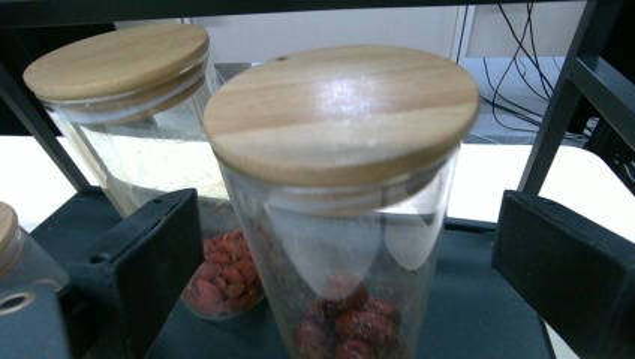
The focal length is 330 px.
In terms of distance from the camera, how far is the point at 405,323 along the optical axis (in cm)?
11.3

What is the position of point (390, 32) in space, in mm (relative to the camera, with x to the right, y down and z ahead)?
(306, -617, 1358)

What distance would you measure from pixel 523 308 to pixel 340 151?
0.196 m

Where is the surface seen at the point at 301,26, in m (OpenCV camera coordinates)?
(-0.066, -0.662, 1.400)

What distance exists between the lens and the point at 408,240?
8.5cm

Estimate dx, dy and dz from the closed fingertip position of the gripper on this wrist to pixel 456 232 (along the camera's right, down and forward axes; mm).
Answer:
(94, 33, 129)

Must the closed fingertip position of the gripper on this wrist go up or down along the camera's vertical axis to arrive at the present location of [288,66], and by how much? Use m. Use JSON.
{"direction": "up", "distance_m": 0.041}

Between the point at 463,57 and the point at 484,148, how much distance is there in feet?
3.951

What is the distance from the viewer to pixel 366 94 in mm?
79

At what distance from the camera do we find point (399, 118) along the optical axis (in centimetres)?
6.9

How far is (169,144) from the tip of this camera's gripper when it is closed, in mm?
72

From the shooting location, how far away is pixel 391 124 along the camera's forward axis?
0.067m

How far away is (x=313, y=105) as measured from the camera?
77mm

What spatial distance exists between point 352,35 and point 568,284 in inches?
57.87

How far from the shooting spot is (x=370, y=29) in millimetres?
1362

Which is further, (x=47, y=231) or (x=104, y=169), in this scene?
(x=47, y=231)

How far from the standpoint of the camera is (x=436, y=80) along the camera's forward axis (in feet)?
0.266

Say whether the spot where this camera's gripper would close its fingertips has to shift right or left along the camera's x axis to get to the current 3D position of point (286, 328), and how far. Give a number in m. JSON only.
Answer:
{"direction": "left", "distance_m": 0.020}

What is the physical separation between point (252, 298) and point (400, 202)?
162 mm

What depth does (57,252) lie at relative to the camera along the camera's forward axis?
0.262 metres

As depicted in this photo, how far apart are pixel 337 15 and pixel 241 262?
1381 millimetres

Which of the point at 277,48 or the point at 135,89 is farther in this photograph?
the point at 277,48

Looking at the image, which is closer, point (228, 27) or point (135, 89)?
point (135, 89)

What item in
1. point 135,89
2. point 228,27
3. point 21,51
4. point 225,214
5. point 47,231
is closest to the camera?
point 135,89

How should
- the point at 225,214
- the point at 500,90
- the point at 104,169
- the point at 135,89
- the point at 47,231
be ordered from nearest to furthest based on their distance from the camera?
the point at 135,89 → the point at 104,169 → the point at 225,214 → the point at 47,231 → the point at 500,90

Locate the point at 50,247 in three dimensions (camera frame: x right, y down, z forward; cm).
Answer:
(-22.0, 5.6, 26.6)

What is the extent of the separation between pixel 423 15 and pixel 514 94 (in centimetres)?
78.7
